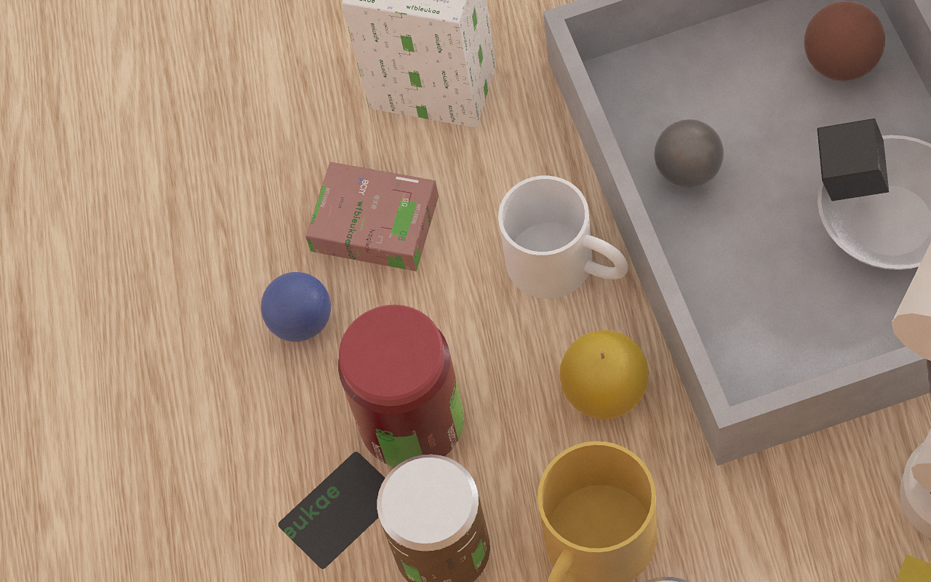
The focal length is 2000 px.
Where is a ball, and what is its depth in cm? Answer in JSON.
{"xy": [844, 41], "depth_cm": 163.5}
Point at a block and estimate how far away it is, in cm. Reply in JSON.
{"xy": [852, 159], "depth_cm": 155.8}
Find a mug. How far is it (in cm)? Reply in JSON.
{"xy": [550, 228], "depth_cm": 165.2}
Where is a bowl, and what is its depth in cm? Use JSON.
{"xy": [889, 215], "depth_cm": 162.4}
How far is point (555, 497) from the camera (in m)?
1.523
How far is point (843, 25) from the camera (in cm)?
163.7
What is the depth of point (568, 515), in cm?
153.8
